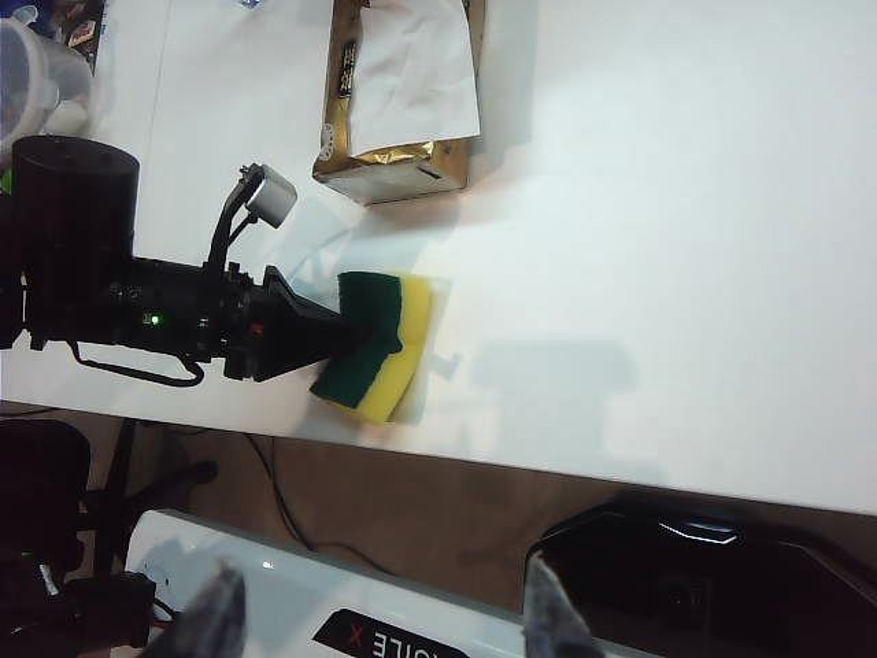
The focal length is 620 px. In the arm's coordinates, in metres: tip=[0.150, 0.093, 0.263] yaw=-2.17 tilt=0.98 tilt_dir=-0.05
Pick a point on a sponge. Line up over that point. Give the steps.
Sponge: at (366, 380)
Where the gripper would land: (760, 516)
Gap right in the picture ~ -0.227 m
Gap up in the picture ~ 0.075 m
Picture right, in the arm's axes = (cos(yaw), sin(yaw)) = (cos(-2.17), sin(-2.17)) = (-0.564, -0.826)
Picture up, in the arm's axes = (-sin(yaw), cos(yaw)) = (0.826, -0.564)
Move = gap right * picture right + gap up * picture up = -0.227 * (-0.564, -0.826) + 0.075 * (0.826, -0.564) = (0.190, 0.145) m
New position = tip + move = (0.150, 0.093) + (0.190, 0.145) = (0.340, 0.238) m
Distance to move = sqrt(0.190**2 + 0.145**2) = 0.239 m
Already lined up (within 0.02 m)? 0.239 >= 0.02, so no
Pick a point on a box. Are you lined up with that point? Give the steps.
Box: at (406, 170)
Where the gripper would land: (760, 516)
Gap right in the picture ~ -0.175 m
Gap up in the picture ~ 0.201 m
Picture right, in the arm's axes = (cos(yaw), sin(yaw)) = (cos(-2.17), sin(-2.17)) = (-0.564, -0.826)
Picture up, in the arm's axes = (-sin(yaw), cos(yaw)) = (0.826, -0.564)
Move = gap right * picture right + gap up * picture up = -0.175 * (-0.564, -0.826) + 0.201 * (0.826, -0.564) = (0.265, 0.031) m
New position = tip + move = (0.150, 0.093) + (0.265, 0.031) = (0.415, 0.124) m
Distance to move = sqrt(0.265**2 + 0.031**2) = 0.267 m
Lined up (within 0.02 m)? 0.267 >= 0.02, so no
